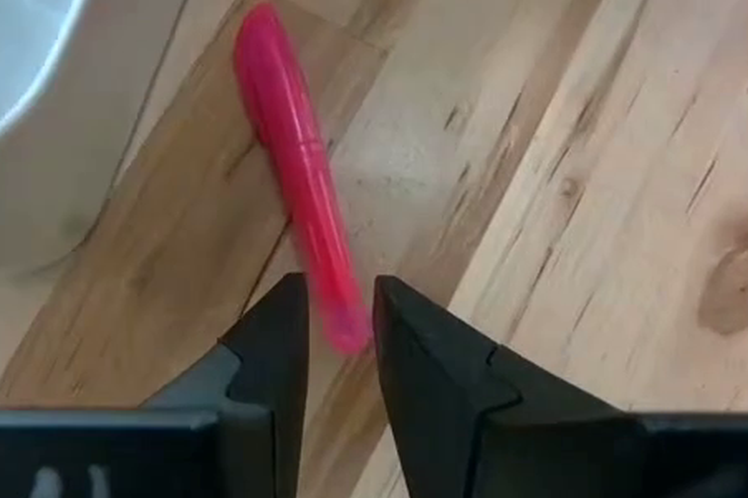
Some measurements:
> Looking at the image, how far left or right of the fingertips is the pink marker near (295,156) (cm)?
1.1 cm to the left
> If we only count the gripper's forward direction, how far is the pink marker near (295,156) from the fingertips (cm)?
roughly 3.2 cm
